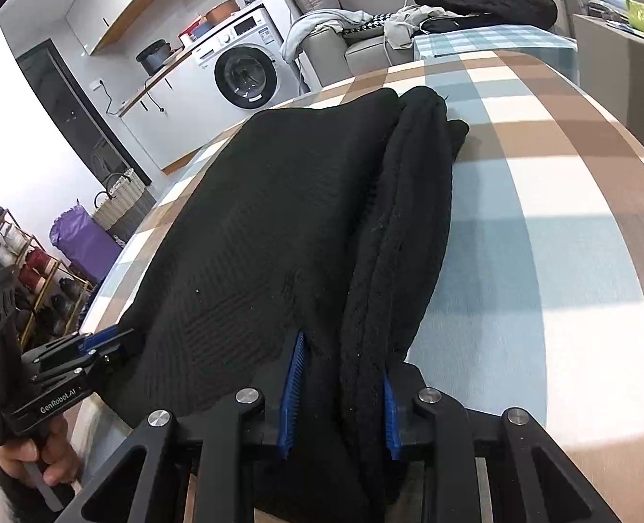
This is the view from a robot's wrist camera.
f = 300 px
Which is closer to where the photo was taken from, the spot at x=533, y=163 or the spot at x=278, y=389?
spot at x=278, y=389

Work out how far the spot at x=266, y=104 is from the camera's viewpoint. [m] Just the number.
2.14

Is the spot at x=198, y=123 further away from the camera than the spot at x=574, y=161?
Yes

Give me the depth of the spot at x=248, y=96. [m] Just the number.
2.10

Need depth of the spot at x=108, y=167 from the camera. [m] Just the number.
2.22

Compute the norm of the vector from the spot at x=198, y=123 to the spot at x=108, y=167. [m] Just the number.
1.02

